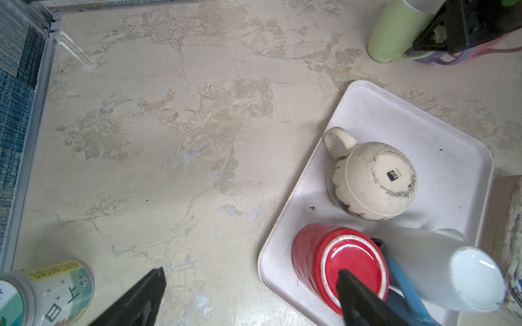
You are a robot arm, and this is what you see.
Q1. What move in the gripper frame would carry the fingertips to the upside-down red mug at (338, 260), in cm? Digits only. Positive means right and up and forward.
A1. (9.6, -9.2, 6.6)

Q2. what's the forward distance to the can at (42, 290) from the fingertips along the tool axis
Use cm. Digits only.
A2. 6.0

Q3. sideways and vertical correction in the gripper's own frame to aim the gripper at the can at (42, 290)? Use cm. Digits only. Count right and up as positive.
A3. (-22.8, -12.7)

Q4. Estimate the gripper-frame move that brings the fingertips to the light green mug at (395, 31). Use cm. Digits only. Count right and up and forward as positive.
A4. (26.2, 13.0, 31.7)

